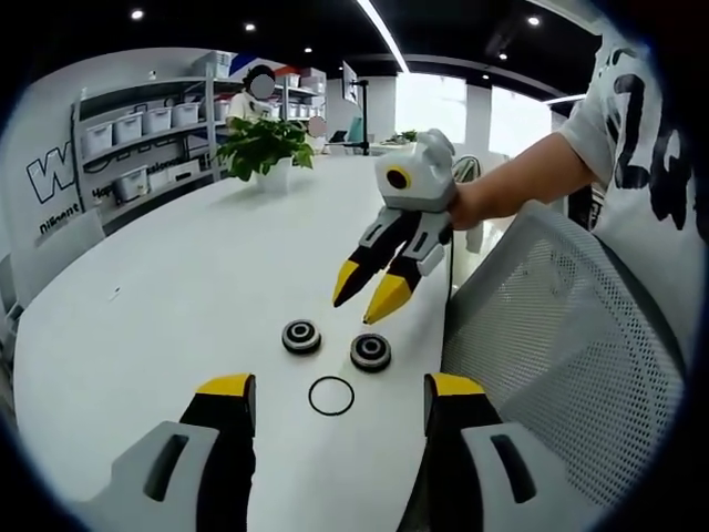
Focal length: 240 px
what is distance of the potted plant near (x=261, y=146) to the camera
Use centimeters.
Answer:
67.5 cm.
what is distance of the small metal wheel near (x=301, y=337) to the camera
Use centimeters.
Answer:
23.8 cm.
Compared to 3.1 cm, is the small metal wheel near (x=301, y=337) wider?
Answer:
Yes.
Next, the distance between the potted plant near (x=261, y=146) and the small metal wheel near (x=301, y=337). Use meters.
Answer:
0.705 m.
